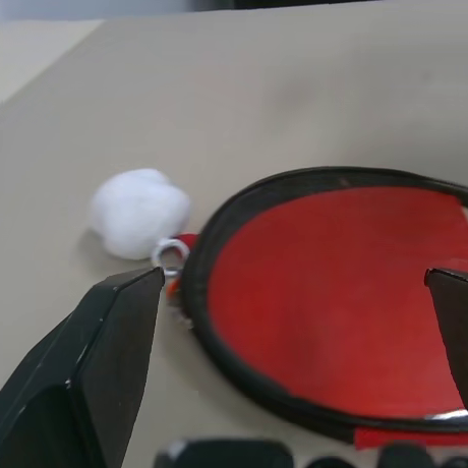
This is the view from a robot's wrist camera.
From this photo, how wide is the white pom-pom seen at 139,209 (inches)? Around 2.2 in across.
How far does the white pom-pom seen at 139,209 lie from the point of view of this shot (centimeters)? Close to 24.2 cm.
